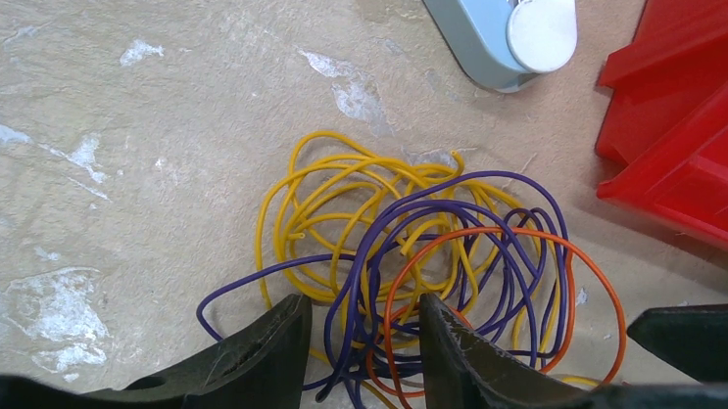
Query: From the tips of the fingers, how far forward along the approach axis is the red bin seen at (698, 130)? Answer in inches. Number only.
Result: 1.0
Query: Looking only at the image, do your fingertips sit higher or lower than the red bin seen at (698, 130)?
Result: lower
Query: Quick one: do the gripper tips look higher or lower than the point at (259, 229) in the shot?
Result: lower
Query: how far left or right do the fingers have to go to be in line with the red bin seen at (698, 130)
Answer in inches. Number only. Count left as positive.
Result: -4.0
